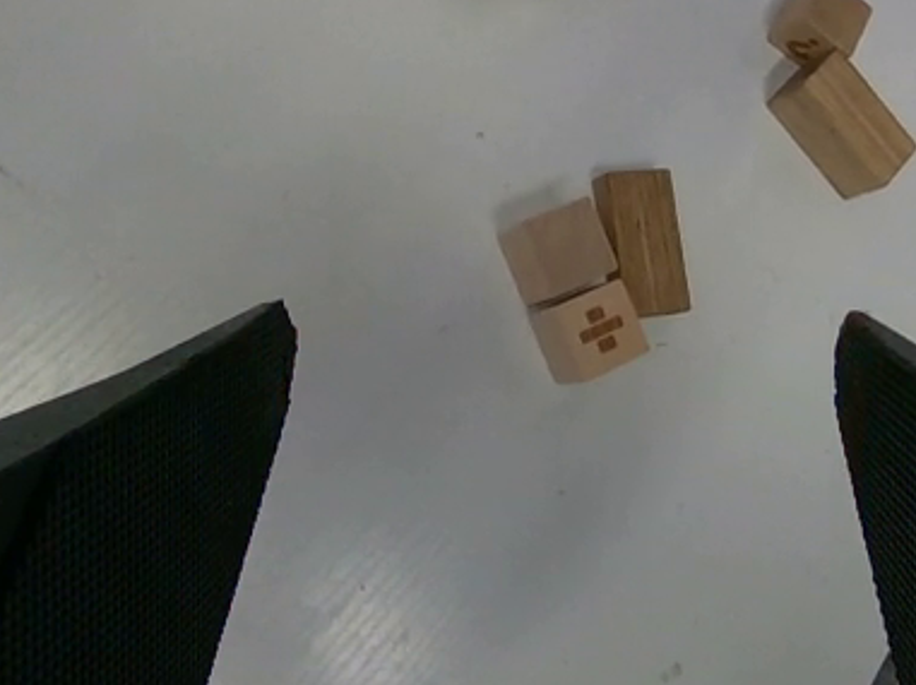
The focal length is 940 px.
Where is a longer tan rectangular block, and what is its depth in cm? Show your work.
Location: (643, 239)
Opposite edges: (630, 169), (654, 316)
Span in the image = √((654 − 630)² + (316 − 169)²) = 149 px
True span ≈ 6.0 cm
Depth = focal length × true span / span in the image = 940 × 6.0 / 149 = 37.9 cm
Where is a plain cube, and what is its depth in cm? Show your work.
Location: (556, 253)
Opposite edges: (510, 272), (603, 234)
Span in the image = √((603 − 510)² + (272 − 234)²) = 100 px
True span ≈ 4.0 cm
Depth = focal length × true span / span in the image = 940 × 4.0 / 100 = 37.6 cm
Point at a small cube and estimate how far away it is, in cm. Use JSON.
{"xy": [818, 18], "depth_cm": 42.0}
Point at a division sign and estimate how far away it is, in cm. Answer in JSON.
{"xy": [595, 332], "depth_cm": 34.8}
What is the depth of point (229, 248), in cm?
32.9
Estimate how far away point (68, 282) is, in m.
0.307
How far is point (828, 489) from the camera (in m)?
0.410
